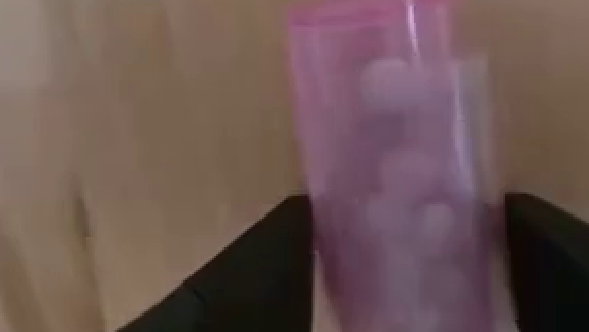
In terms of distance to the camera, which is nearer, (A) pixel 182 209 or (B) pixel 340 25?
(B) pixel 340 25

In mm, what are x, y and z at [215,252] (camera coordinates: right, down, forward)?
(-13, 14, 113)

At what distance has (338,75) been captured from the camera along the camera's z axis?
0.305 ft

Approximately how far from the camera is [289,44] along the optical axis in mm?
96

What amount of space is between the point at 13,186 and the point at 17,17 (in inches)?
1.10

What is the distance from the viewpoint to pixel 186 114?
0.343 feet

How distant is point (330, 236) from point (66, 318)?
52 mm

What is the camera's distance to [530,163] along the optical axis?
0.330 ft

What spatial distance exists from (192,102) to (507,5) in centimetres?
4.9

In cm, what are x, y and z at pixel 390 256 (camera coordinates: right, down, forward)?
(1.4, 1.3, 9.9)

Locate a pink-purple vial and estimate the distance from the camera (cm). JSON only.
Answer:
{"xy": [390, 157], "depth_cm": 9.5}

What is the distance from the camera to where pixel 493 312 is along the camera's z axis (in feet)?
0.341

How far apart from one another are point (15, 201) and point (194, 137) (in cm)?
3.3

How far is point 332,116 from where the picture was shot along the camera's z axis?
0.312 feet

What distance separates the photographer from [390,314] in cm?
10.1

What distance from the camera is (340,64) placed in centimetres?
9.2
